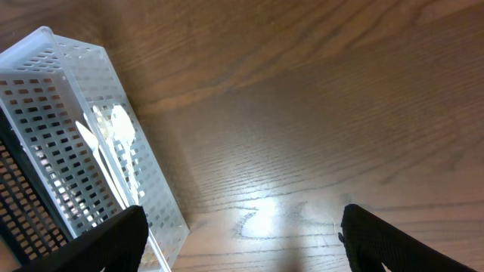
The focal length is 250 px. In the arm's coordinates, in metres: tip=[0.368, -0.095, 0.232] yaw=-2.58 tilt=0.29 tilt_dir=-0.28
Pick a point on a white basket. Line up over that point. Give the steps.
White basket: pixel (61, 88)
Spot straight below the gripper: (276, 123)
Gap right in the picture ≈ -0.333 m
Gap up in the picture ≈ 0.045 m
Picture right, in the arm's axes = (cos(yaw), sin(yaw)) = (cos(-2.58), sin(-2.58)) = (-0.846, -0.533)
Picture up, in the arm's axes = (-sin(yaw), cos(yaw)) = (0.533, -0.846)
Move = gap right × picture right + gap up × picture up = -0.333 × (-0.846, -0.533) + 0.045 × (0.533, -0.846) = (0.306, 0.139) m
Target = tip + move = (0.368, -0.095) + (0.306, 0.139) = (0.674, 0.044) m
Distance to move = √(0.306² + 0.139²) = 0.336 m
Already lined up (within 0.02 m)? 0.336 ≥ 0.02, so no
